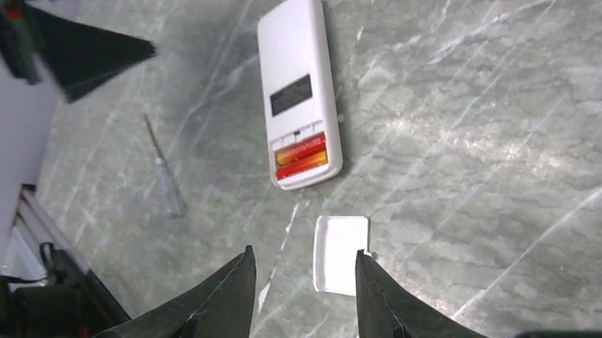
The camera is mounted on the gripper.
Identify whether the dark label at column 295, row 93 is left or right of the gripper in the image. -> Left
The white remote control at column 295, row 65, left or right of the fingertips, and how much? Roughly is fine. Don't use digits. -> One centimetre to the left
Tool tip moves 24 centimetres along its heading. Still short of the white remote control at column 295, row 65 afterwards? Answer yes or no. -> No
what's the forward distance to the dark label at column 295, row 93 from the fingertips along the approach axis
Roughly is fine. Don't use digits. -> Fifteen centimetres
